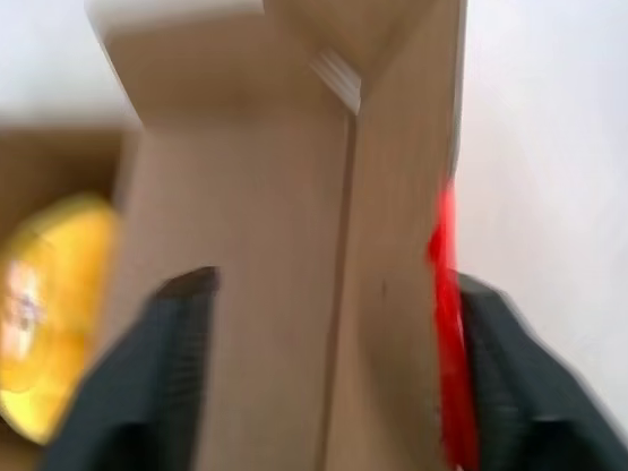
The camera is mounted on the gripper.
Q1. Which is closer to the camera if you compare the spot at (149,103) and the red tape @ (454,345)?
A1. the red tape @ (454,345)

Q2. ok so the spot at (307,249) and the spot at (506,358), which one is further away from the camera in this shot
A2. I'd go with the spot at (307,249).

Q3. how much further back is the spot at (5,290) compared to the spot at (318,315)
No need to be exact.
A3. Something like 3 centimeters.

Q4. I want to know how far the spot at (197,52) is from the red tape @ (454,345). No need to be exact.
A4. Somewhere around 14 centimeters.

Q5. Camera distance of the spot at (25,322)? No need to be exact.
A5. The depth is 18 centimeters.

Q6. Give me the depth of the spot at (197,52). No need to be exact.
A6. 16 centimeters from the camera.

